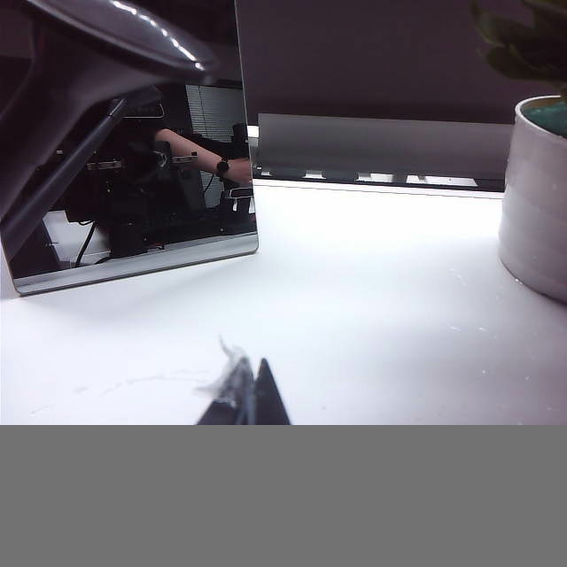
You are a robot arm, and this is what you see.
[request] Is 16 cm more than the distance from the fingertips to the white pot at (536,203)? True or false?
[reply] False
